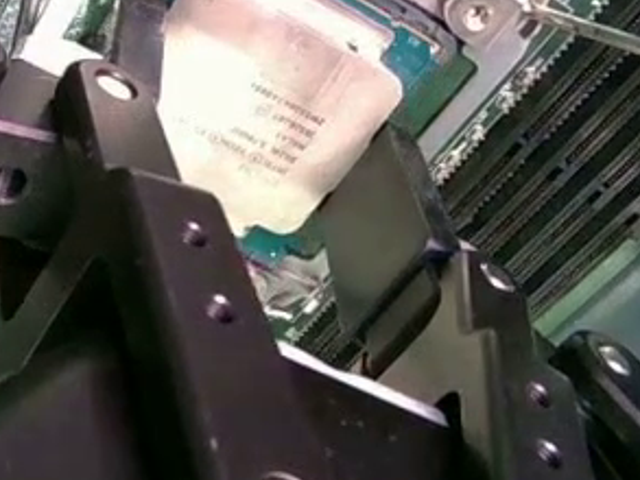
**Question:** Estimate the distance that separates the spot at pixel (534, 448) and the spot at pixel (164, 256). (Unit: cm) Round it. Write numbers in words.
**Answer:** Four centimetres.

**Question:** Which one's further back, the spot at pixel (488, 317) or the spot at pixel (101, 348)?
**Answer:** The spot at pixel (488, 317).

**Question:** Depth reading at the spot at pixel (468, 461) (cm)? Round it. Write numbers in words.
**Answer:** Nine centimetres.

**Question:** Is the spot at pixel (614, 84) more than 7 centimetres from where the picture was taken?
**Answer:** Yep.

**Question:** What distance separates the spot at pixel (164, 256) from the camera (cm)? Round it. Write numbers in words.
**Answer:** Eight centimetres.

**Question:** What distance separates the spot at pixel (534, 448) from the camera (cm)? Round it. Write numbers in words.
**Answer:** Nine centimetres.

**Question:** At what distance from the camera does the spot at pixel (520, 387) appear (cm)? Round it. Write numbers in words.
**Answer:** Ten centimetres.

